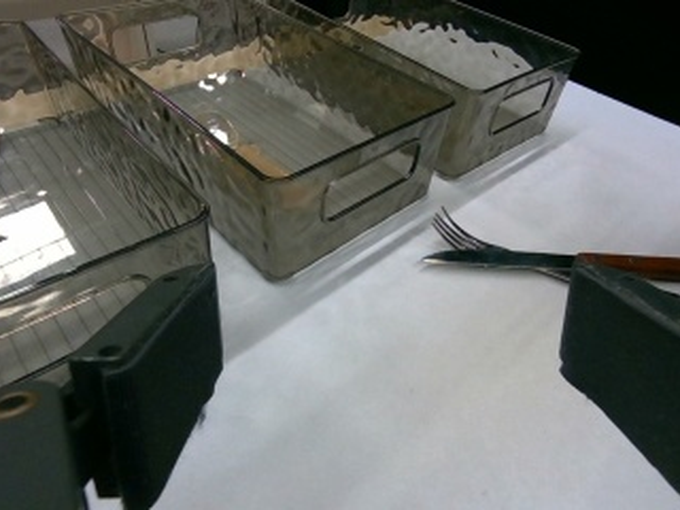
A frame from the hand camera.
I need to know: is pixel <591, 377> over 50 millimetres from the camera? Yes.
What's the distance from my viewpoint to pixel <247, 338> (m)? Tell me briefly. From the lens, pixel <247, 338> is about 0.245 metres away.
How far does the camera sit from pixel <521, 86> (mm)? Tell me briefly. From the lens, pixel <521, 86> is about 342 millimetres away.
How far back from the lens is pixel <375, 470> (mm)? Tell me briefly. Pixel <375, 470> is at a depth of 202 millimetres.
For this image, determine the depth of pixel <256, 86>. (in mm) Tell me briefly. From the viewpoint of this photo, pixel <256, 86> is 450 millimetres away.
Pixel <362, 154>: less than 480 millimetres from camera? Yes.
